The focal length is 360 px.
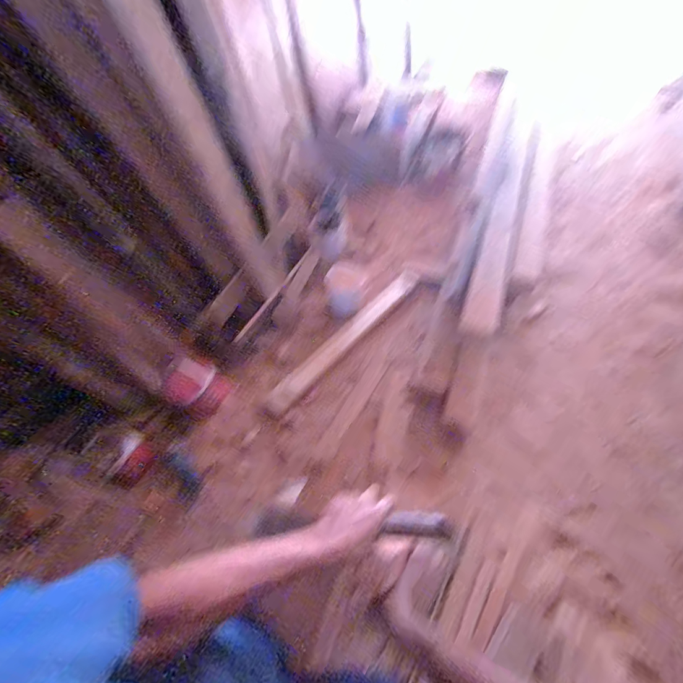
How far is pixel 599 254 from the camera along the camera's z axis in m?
2.262

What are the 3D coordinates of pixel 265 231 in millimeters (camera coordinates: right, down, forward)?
(-399, -579, 1897)

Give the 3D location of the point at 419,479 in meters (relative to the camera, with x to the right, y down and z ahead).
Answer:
(0.316, 0.563, 1.466)

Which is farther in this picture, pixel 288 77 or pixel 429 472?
pixel 288 77

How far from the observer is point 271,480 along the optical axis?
1.619 metres

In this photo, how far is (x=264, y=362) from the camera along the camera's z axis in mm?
1893

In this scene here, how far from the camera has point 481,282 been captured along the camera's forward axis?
5.077 feet

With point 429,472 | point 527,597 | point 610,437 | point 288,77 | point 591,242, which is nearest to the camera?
point 527,597

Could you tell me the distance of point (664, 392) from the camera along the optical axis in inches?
66.46

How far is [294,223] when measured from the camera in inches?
81.47

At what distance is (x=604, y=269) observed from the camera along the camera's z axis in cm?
219.8

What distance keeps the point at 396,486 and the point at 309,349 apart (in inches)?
34.91

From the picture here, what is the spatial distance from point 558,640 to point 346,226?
6.970 ft

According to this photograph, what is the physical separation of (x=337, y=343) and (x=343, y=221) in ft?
2.907

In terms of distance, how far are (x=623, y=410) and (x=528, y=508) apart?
0.743 m

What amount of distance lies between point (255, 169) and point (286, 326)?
2.732ft

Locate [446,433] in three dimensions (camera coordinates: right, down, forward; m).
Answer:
(0.442, 0.385, 1.508)

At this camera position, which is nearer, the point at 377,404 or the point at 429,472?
the point at 429,472

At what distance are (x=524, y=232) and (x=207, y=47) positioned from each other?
1.623 metres

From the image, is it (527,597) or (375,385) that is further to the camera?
(375,385)

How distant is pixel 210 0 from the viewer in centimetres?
143.0

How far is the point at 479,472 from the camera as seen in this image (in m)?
1.618

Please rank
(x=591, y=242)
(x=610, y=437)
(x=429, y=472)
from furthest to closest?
(x=591, y=242) → (x=610, y=437) → (x=429, y=472)
